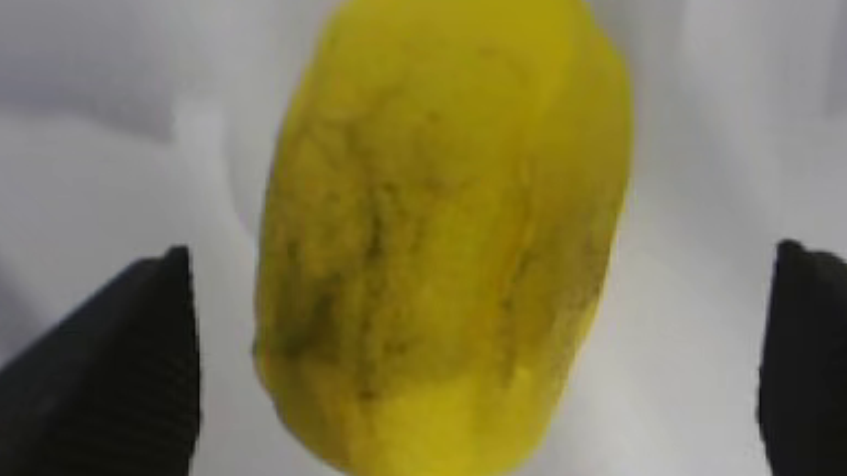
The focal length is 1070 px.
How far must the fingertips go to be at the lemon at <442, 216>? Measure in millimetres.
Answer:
16 millimetres in a straight line.
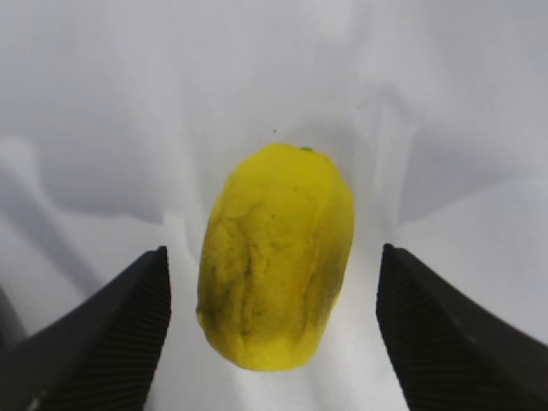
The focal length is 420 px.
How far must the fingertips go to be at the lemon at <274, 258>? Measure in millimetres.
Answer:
17 millimetres in a straight line.
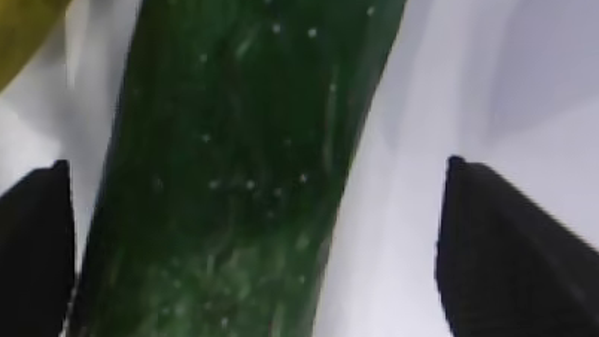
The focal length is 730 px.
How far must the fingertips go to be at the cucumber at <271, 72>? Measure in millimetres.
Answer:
30 millimetres in a straight line.
